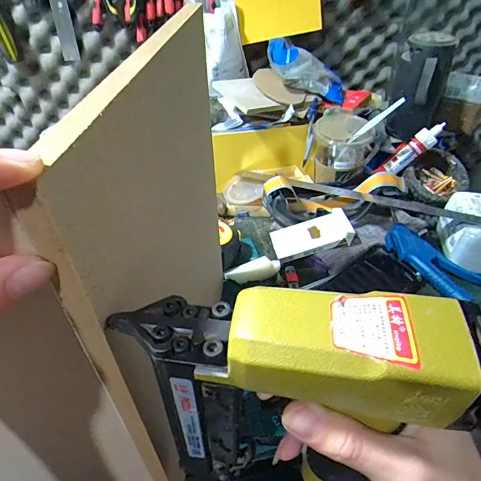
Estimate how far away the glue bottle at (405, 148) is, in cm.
61.8
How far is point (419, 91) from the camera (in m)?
0.55
